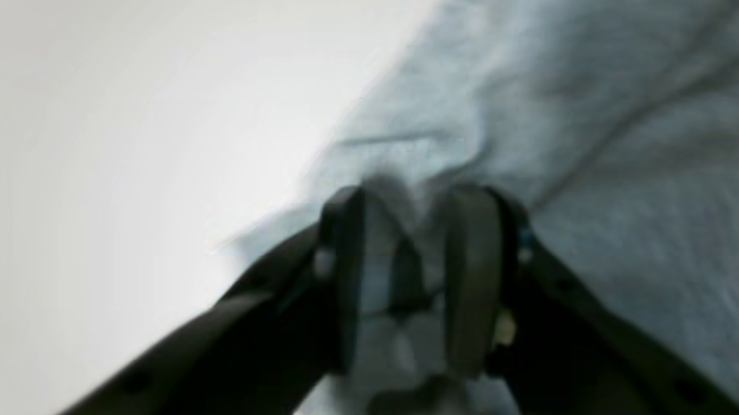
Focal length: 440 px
Measured from the camera, the spot at (44, 63) is 16.2 cm away.
Comparing the spot at (665, 257) with the spot at (302, 155), the object at greater depth is the spot at (302, 155).
The z-distance from the camera to the spot at (112, 294) is 16.3 cm.
The estimated depth of the spot at (28, 134) from the camera is 16.5 cm.
A string stretched from the spot at (302, 155) to the spot at (665, 257) would measure 11.6 cm.
